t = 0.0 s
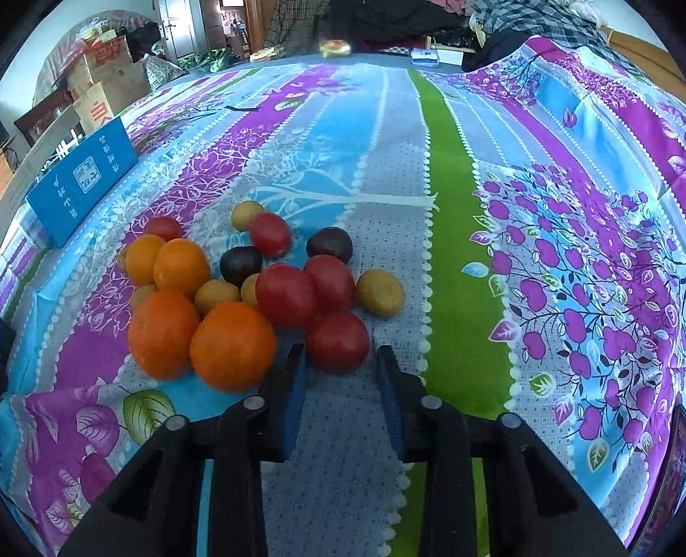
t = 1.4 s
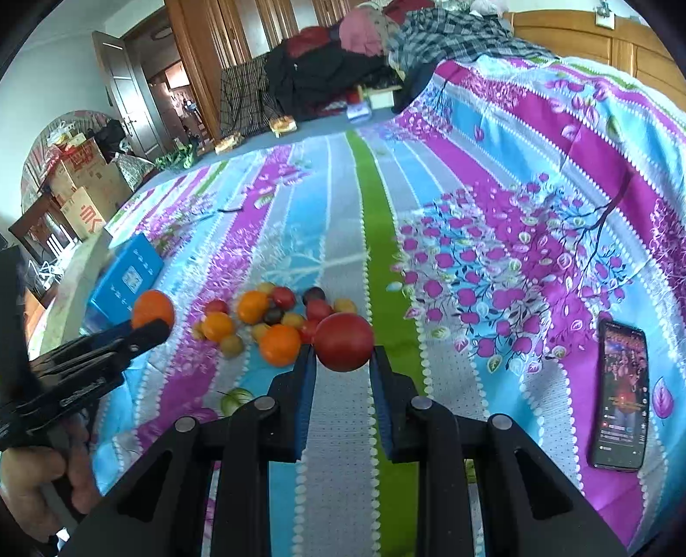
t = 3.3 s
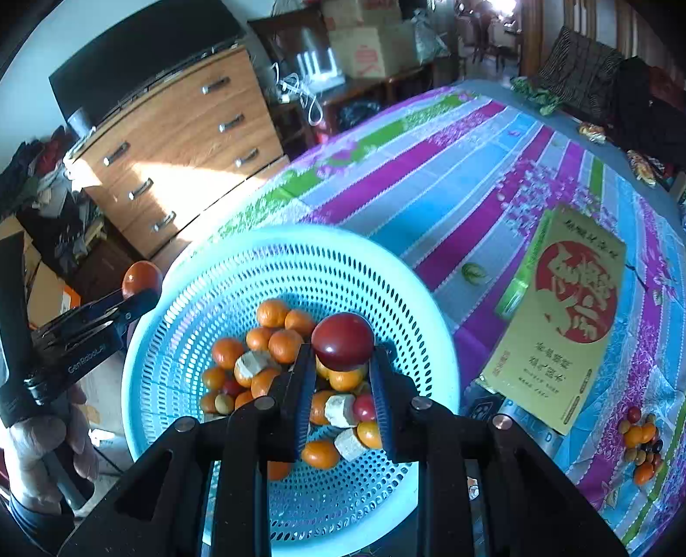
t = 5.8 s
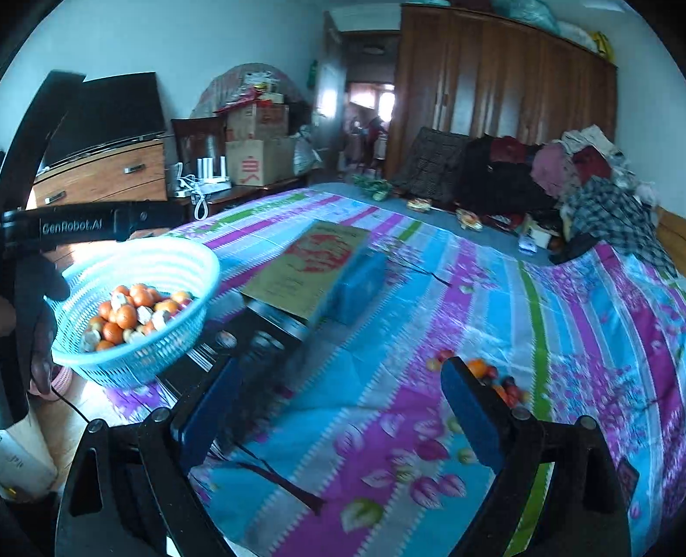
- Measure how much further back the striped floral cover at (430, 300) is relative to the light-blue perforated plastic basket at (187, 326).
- Something like 304 mm.
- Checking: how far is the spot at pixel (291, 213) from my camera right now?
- Approximately 939 mm.
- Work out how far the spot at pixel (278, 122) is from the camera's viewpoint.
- Depth: 1686 mm.
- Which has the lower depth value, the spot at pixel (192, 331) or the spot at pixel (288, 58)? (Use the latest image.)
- The spot at pixel (192, 331) is closer.
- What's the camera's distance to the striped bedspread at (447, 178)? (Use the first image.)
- Looks like 206 mm.
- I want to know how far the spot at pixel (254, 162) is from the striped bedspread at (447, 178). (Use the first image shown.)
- Approximately 179 mm.
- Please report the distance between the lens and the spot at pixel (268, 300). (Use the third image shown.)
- Close to 331 mm.
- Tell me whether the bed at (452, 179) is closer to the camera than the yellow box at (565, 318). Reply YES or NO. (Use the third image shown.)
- NO
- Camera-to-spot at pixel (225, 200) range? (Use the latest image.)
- 1422 mm.
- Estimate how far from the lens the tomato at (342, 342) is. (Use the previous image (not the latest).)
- About 108 mm.
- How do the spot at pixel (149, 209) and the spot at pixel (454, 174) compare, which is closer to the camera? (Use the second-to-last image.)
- The spot at pixel (454, 174), I think.
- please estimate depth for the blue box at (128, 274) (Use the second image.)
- Estimated at 340 mm.
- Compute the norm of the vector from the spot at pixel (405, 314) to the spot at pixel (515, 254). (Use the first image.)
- Somewhere around 95 mm.
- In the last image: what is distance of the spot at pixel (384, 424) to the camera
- I'd say 312 mm.
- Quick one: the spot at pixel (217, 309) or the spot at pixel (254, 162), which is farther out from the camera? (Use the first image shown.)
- The spot at pixel (254, 162) is deeper.
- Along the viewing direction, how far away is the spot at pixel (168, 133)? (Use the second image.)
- Around 2198 mm.
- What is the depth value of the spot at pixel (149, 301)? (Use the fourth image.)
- 377 mm.
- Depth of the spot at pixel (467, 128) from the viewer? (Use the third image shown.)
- 569 mm, roughly.
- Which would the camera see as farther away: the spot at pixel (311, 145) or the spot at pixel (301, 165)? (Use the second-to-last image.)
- I think the spot at pixel (311, 145).
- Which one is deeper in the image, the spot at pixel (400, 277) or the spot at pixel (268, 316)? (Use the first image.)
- I'd go with the spot at pixel (400, 277).
